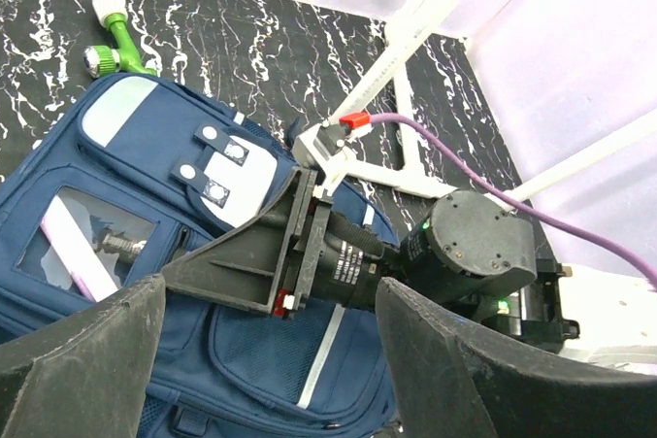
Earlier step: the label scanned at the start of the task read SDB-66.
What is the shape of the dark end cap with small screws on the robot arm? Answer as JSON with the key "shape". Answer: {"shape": "round"}
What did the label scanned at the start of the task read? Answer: SDB-66
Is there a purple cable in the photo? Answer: Yes, a purple cable runs across the right side of the photo.
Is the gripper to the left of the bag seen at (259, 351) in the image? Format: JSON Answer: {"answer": false}
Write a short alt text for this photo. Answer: Robot arm over a blue backpack
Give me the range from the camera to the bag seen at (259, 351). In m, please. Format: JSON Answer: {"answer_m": 0.341}
